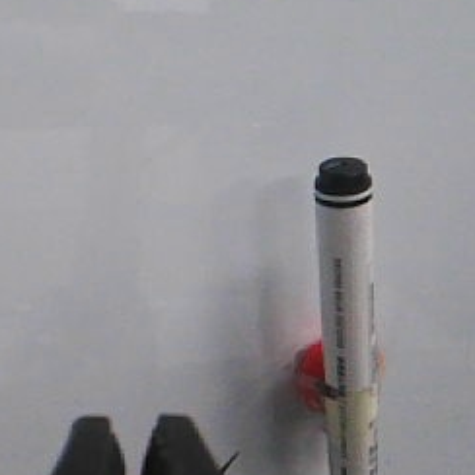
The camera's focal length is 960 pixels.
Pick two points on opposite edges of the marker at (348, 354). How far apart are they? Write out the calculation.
Physical span ≈ 1.5 cm
Endpoints: (324, 355), (377, 354)
Span in pixels = √((377 − 324)² + (355 − 354)²) = 53 px
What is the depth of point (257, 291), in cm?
28.0
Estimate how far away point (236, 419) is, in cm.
29.6
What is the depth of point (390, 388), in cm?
31.5
